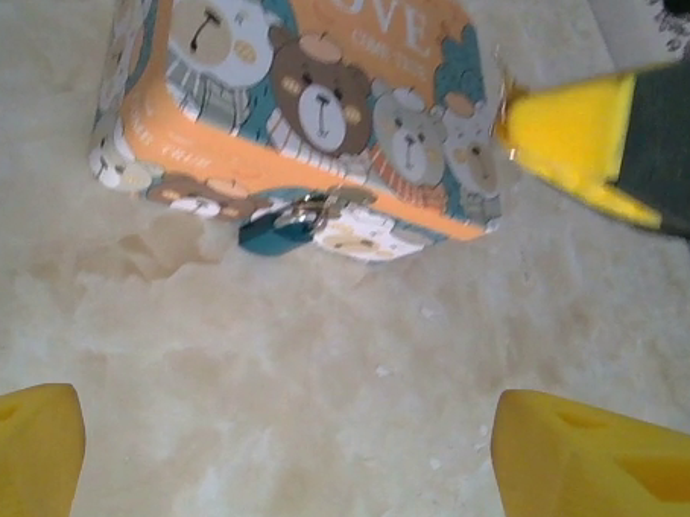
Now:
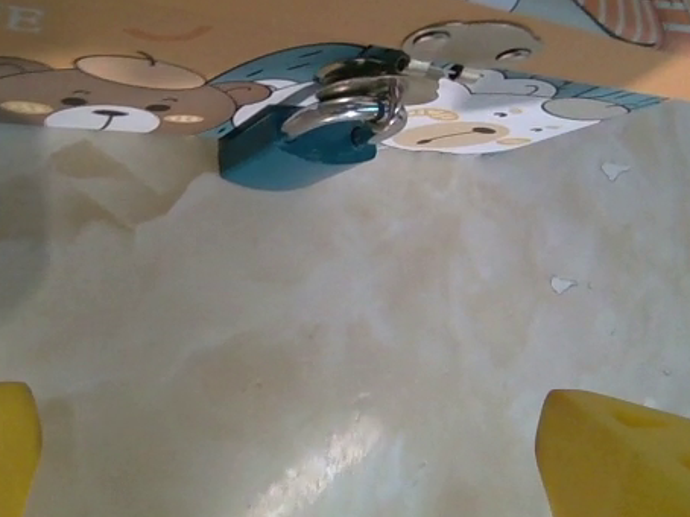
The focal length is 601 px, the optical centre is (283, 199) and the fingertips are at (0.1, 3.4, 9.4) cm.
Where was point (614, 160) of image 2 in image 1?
[430, 307]
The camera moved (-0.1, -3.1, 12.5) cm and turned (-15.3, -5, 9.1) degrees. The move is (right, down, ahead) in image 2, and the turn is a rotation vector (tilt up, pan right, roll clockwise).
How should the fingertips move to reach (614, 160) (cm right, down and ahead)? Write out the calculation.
Same point in image 1: (430, 307)
Lens distortion: small
With the camera's turn undone = (430, 307) rotated by (15.3, 5, -9.1) degrees = (489, 117)
Disparity in x = 489 - 614 = -125 px
Pixels from centre = 489 - 283 = 206 px
Depth = (focal length × move right - pixels from centre × move ahead) / disparity = (601 × (-0.1) - 206 × 12.5) / (-125) = (-60.1 - 2575) / (-125) = -2635.1 / (-125) = 21.1 cm
Right of the camera ≈ 11.8 cm
Down from the camera ≈ -1.4 cm
From the fingertips = (right, down, depth) - fingertips = (11.8, -1.4, 21.1) - (0.1, 3.4, 9.4) = (11.7, -4.8, 11.7) cm
Would the fingertips close on that exact spot? no
